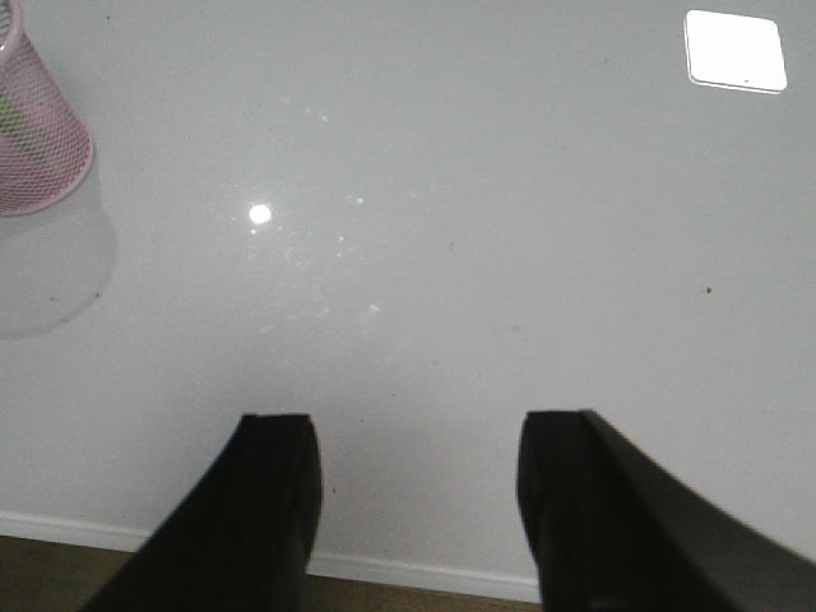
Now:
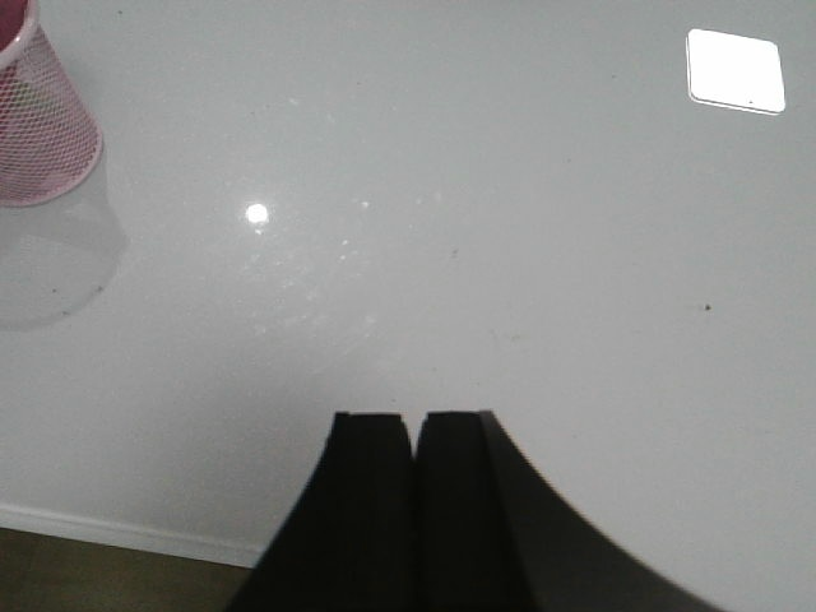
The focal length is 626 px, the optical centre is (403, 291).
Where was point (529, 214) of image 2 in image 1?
[527, 204]
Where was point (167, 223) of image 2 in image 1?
[162, 227]
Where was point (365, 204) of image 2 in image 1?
[360, 200]
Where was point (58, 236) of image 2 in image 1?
[53, 244]
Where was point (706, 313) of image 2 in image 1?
[708, 295]
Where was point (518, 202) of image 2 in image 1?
[515, 191]
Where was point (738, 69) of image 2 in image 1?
[736, 48]
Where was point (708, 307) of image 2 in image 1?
[709, 290]
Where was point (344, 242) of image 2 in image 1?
[341, 239]
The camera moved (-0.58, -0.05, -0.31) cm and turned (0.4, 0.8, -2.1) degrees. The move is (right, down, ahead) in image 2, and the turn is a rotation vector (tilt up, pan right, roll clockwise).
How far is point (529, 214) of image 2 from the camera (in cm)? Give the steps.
In image 1: (527, 204)
Lens distortion: small
With the camera's turn undone = (527, 204) rotated by (-0.4, -0.8, 2.1) degrees = (521, 213)
Parallax in x = 521 - 529 = -8 px, too small to triangulate
Depth: about 39.1 cm
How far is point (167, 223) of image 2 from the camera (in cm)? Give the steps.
In image 1: (162, 227)
Lens distortion: small
With the camera's turn undone = (162, 227) rotated by (-0.4, -0.8, 2.1) degrees = (155, 222)
Parallax in x = 155 - 167 = -12 px
Pixels from centre = 155 - 403 = -248 px
Depth = (focal length * move right - pixels from centre * move ahead) / parallax = (626 * (-0.58) - (-248) * (-0.31)) / (-12) = (-363.08 - 76.88) / (-12) = -439.96 / (-12) = 36.7 cm
